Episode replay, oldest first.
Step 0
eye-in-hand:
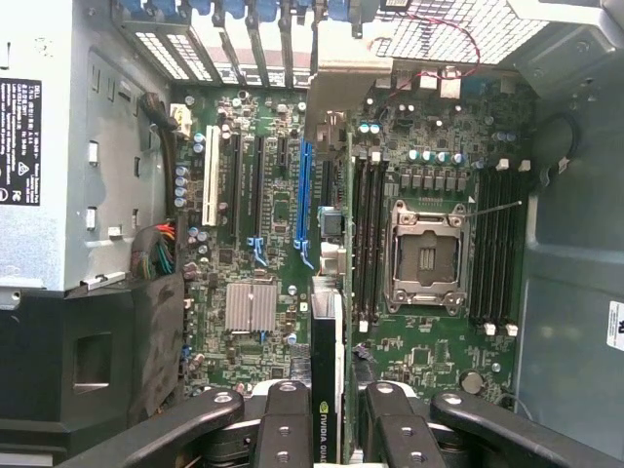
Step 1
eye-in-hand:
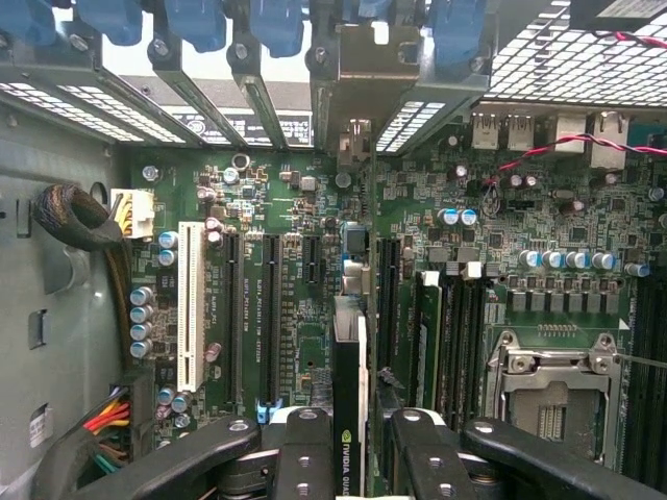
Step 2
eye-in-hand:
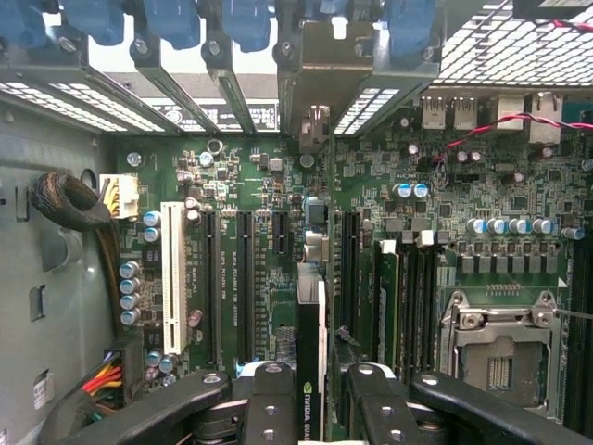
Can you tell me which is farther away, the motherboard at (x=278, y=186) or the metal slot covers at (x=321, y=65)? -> motherboard
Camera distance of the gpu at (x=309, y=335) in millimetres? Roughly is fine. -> 135
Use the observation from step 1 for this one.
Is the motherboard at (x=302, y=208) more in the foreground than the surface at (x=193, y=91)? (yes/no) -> No.
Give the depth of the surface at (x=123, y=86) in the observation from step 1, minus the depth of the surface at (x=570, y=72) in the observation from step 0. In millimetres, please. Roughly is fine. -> -144
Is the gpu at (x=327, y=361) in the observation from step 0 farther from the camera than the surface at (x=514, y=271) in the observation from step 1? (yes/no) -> No.
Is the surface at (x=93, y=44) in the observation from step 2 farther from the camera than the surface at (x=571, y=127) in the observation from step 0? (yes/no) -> No.
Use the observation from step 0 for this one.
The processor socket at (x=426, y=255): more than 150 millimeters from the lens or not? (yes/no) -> Yes.
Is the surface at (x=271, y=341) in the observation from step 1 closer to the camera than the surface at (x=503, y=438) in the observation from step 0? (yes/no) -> No.
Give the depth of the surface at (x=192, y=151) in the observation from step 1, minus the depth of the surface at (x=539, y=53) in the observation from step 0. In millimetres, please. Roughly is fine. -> -57
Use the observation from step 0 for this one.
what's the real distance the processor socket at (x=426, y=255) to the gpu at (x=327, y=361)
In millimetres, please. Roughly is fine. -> 249
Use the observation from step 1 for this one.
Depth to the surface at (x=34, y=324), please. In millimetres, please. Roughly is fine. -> 156
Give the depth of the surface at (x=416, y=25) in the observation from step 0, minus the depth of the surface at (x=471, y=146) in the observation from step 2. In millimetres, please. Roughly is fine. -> 34
